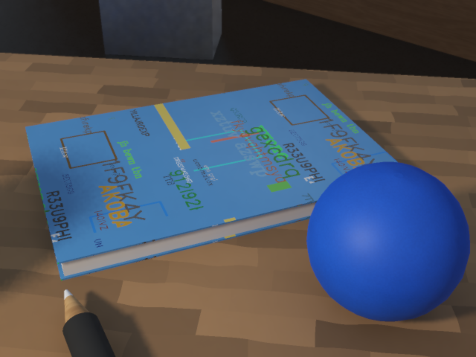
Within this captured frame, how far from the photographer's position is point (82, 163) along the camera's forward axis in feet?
1.226

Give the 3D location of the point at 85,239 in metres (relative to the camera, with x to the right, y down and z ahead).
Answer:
(-0.078, 0.031, 0.317)

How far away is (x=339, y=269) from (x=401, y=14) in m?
2.878

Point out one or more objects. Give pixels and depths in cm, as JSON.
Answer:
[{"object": "book", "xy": [190, 172], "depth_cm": 36.7}]

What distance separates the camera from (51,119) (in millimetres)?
441

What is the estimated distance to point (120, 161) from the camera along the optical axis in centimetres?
37.6

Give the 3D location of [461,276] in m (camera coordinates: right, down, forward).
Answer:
(0.095, 0.042, 0.265)

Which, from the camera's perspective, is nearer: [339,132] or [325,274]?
[325,274]

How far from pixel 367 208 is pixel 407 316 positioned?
0.051 metres

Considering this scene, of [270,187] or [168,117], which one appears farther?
[168,117]

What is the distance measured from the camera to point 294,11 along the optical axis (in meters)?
3.287

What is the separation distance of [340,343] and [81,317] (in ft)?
0.375

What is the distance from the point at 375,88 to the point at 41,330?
0.317 metres

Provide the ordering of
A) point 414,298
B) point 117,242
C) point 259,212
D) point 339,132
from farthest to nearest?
point 339,132
point 259,212
point 117,242
point 414,298

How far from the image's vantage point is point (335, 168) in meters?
0.373

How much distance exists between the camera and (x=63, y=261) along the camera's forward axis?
303 millimetres

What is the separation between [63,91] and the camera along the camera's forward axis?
0.478m

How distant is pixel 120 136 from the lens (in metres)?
0.400
